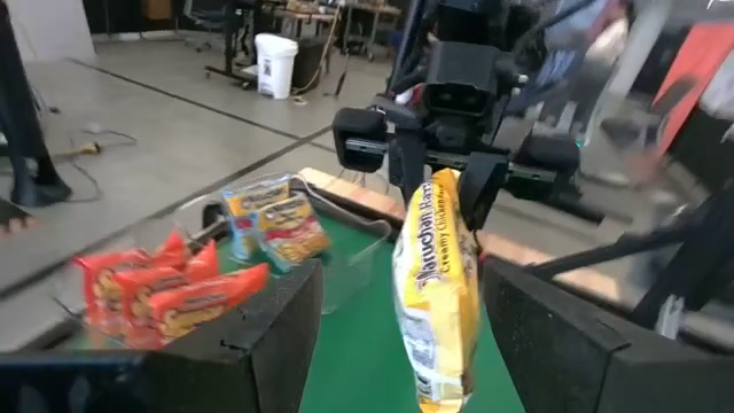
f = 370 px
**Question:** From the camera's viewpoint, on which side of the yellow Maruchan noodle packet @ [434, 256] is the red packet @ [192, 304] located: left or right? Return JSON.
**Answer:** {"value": "left"}

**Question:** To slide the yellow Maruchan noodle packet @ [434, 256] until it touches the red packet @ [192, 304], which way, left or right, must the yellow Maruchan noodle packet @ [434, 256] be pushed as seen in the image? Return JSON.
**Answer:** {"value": "left"}

